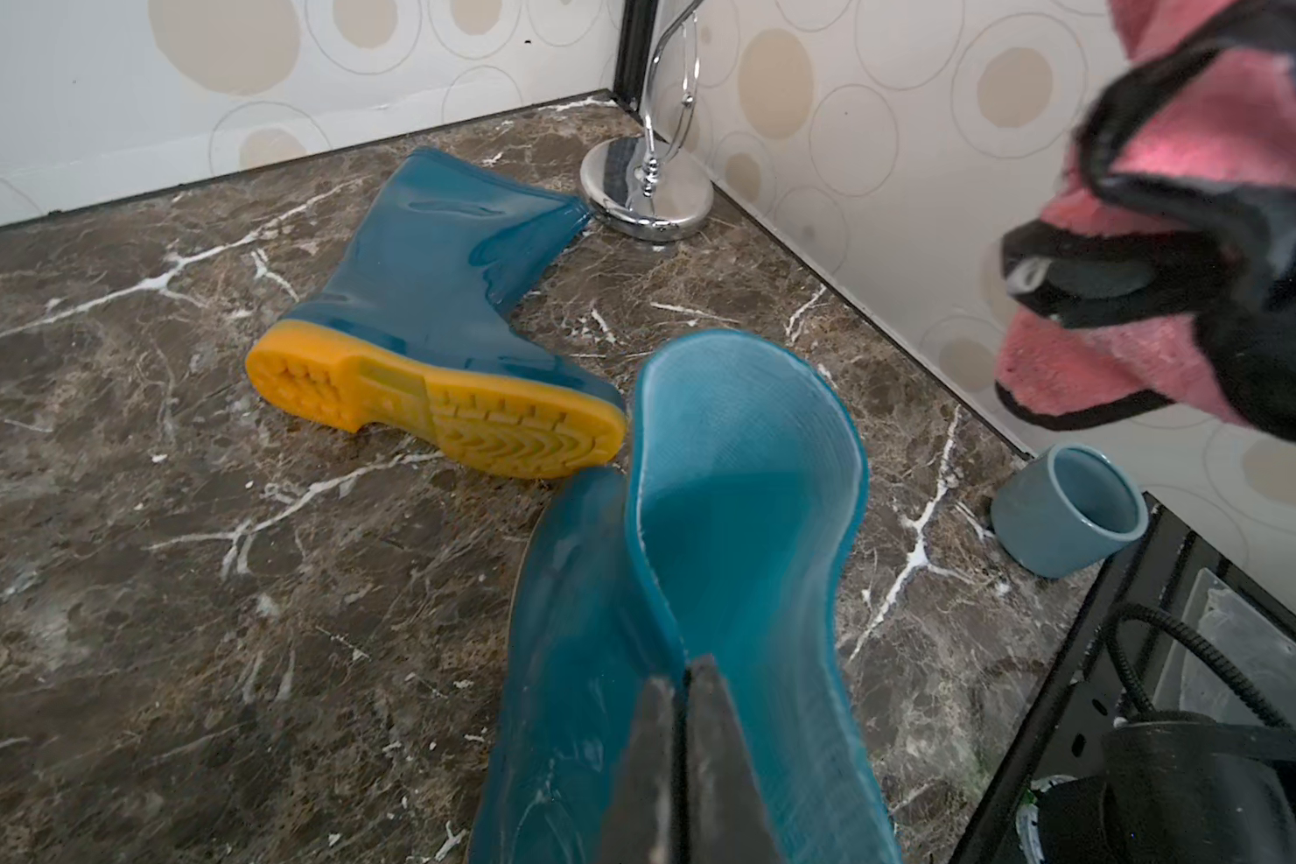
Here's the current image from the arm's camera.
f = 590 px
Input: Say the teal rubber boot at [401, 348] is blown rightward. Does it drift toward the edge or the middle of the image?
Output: the middle
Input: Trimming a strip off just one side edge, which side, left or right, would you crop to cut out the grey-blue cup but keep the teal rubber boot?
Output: right
